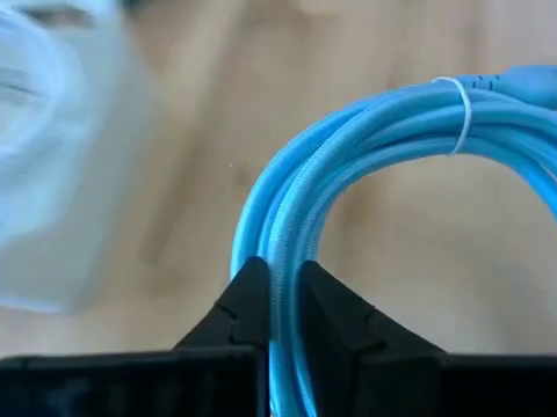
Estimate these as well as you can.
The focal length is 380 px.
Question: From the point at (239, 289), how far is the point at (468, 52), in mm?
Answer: 239

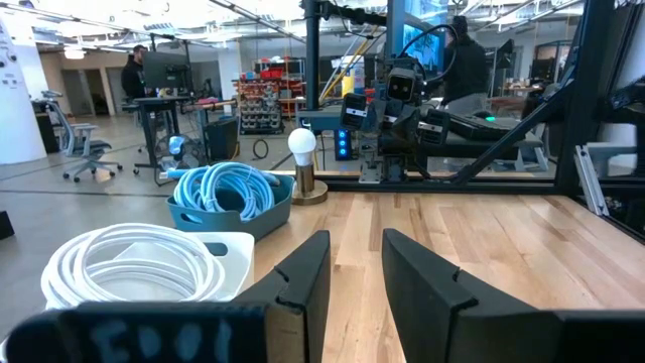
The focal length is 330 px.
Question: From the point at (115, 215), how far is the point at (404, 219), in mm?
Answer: 2585

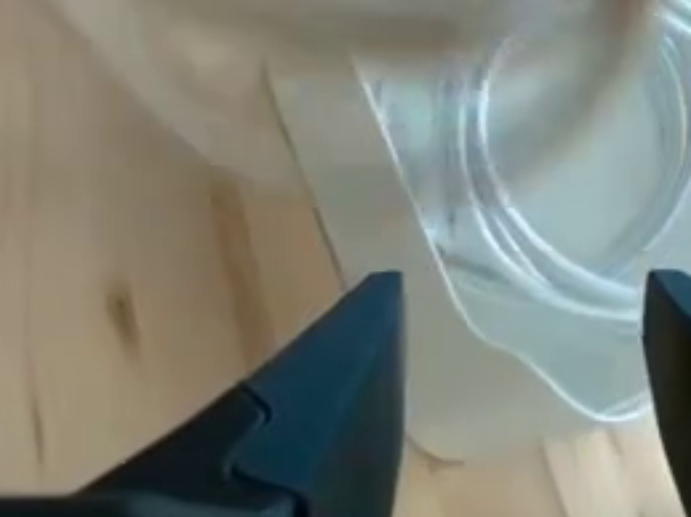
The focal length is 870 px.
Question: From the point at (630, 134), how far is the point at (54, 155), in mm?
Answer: 210

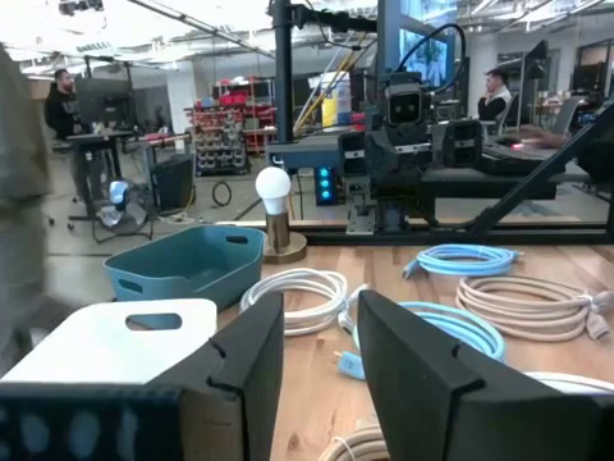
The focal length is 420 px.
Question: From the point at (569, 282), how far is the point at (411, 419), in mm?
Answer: 456

